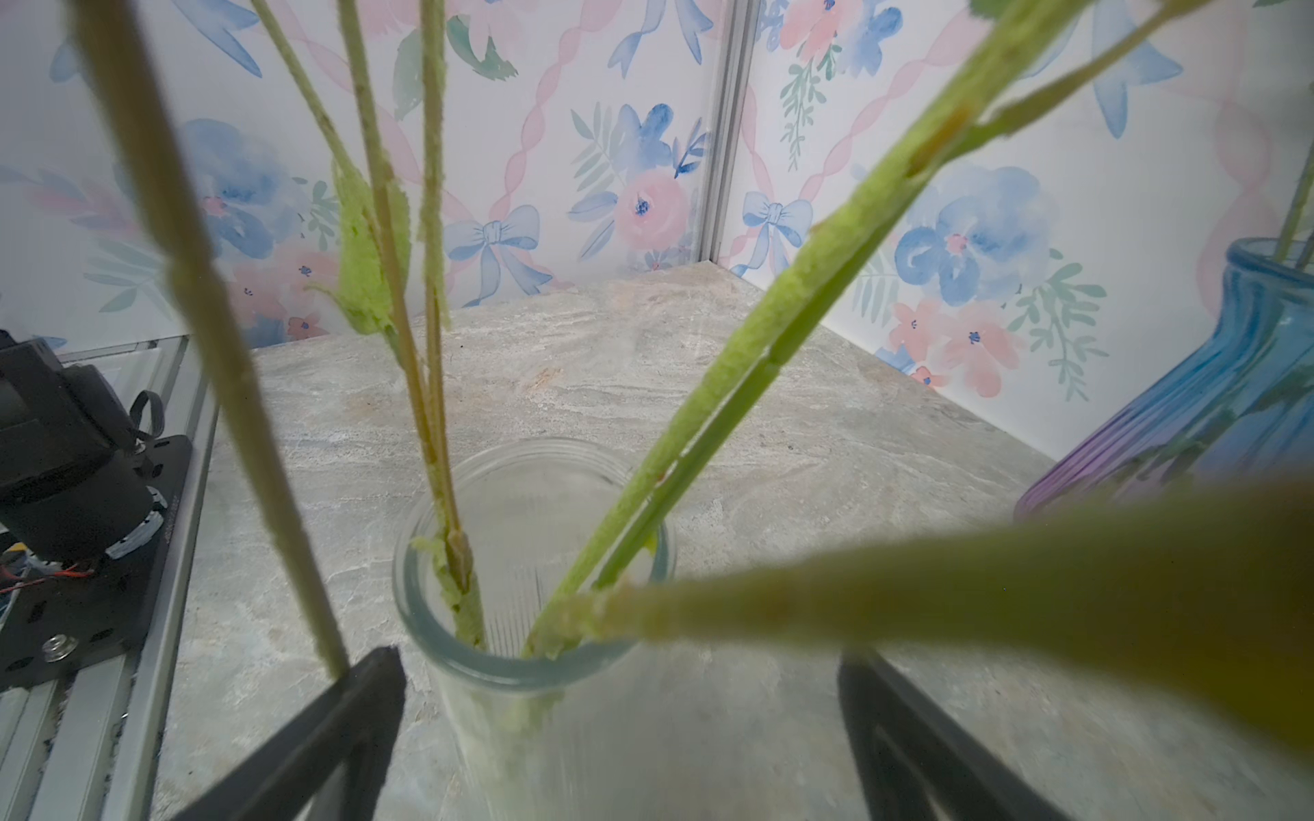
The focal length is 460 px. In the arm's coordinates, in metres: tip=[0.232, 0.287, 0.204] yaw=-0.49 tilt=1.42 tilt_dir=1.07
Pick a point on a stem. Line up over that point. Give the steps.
Stem: at (846, 237)
Spot straight below the gripper: (616, 672)
Gap right in the image ≈ 0.030 m
Gap up in the image ≈ 0.022 m
Image right, in the arm's axes = (cos(yaw), sin(yaw)) = (cos(-0.49), sin(-0.49)) = (0.882, -0.471)
Image up, in the arm's axes = (-sin(yaw), cos(yaw)) = (0.471, 0.882)
Move = gap right × image right + gap up × image up = 0.030 × (0.882, -0.471) + 0.022 × (0.471, 0.882) = (0.037, 0.005) m
Target = tip + move = (0.232, 0.287) + (0.037, 0.005) = (0.269, 0.292) m
Length of the move = √(0.037² + 0.005²) = 0.037 m
Lined up before moving (within 0.02 m)? 0.037 ≥ 0.02, so no
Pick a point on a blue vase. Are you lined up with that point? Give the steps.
Blue vase: at (1124, 463)
Spot straight below the gripper: (616, 672)
Gap right in the image ≈ 0.353 m
Gap up in the image ≈ 0.184 m
Image right, in the arm's axes = (cos(yaw), sin(yaw)) = (cos(-0.49), sin(-0.49)) = (0.882, -0.471)
Image up, in the arm's axes = (-sin(yaw), cos(yaw)) = (0.471, 0.882)
Move = gap right × image right + gap up × image up = 0.353 × (0.882, -0.471) + 0.184 × (0.471, 0.882) = (0.398, -0.004) m
Target = tip + move = (0.232, 0.287) + (0.398, -0.004) = (0.630, 0.283) m
Length of the move = √(0.398² + (-0.004)²) = 0.398 m
Lined up (within 0.02 m)? 0.398 ≥ 0.02, so no
